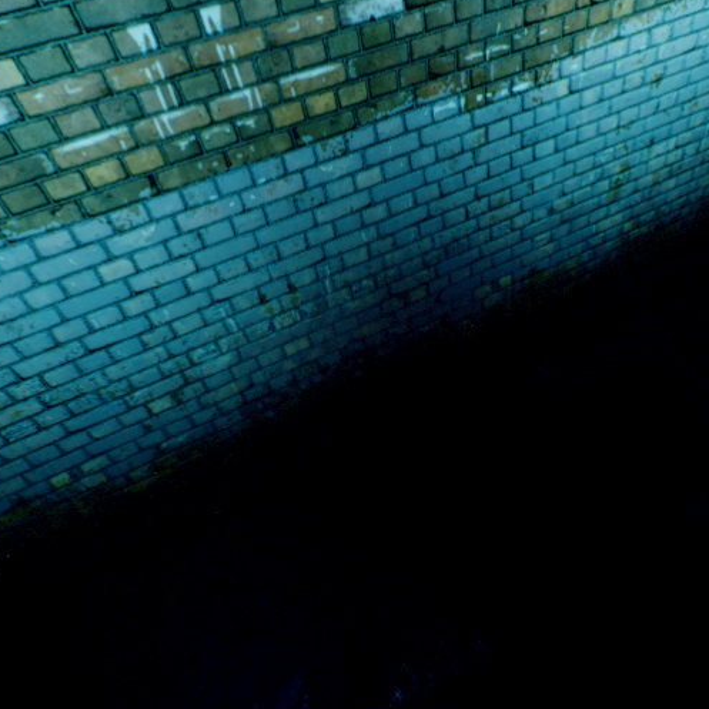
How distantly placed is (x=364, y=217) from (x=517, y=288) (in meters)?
1.28

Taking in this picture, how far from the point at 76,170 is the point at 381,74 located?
135 cm

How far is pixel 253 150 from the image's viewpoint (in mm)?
2069

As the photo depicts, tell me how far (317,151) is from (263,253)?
1.76 ft

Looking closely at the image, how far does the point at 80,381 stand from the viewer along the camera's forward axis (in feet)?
7.40

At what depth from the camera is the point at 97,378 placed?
2.28 meters

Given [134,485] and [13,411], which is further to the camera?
[134,485]

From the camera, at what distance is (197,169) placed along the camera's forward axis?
2019 mm

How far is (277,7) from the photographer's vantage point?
1.85 metres

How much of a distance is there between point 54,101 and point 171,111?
0.39m

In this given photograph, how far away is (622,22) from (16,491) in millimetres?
4023

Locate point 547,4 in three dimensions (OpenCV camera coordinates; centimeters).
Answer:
(93, -168, 226)

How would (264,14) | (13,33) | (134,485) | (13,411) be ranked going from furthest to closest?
(134,485) → (13,411) → (264,14) → (13,33)

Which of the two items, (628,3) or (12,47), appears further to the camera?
(628,3)

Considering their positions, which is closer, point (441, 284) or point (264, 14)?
point (264, 14)

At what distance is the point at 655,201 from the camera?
3.23m

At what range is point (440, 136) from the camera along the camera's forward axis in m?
2.38

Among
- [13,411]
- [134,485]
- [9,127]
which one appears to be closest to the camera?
[9,127]

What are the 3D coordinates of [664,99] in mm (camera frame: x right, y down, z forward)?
(1900, -1559, 2829)

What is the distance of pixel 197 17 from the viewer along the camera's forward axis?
1.77 meters

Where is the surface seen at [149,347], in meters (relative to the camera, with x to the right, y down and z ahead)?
(-1.02, -0.03, 2.31)

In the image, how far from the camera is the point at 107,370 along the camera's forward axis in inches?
89.8

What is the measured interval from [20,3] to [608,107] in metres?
2.81
